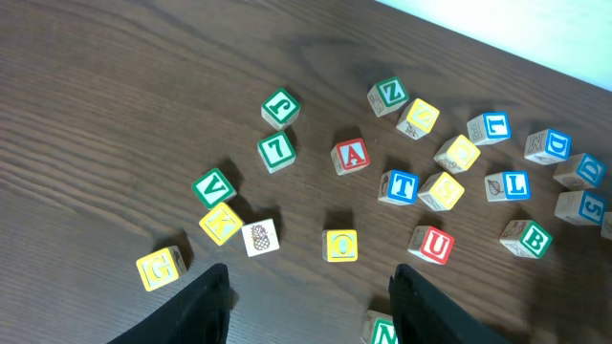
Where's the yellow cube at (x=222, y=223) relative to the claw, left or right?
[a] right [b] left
[b] left
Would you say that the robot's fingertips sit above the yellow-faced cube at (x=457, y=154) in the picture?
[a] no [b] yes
[a] no
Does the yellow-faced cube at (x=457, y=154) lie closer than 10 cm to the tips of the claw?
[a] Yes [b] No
[b] No
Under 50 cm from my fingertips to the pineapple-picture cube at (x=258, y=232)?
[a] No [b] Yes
[b] Yes
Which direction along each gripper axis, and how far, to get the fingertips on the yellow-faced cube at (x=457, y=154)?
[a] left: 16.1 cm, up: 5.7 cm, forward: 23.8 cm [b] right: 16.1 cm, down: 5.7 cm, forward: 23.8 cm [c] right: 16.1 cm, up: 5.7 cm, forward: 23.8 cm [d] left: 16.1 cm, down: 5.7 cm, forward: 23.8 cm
[b] right: 16.1 cm, down: 5.7 cm, forward: 23.8 cm
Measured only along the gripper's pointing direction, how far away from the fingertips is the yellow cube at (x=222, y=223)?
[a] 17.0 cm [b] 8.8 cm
[a] 17.0 cm
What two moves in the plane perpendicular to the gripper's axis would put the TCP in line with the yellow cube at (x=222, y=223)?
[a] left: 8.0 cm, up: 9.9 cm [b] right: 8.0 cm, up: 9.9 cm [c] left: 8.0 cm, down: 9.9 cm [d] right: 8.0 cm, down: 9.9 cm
[c] left: 8.0 cm, down: 9.9 cm
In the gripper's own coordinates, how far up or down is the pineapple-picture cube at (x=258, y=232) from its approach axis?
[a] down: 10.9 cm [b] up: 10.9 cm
[a] down: 10.9 cm
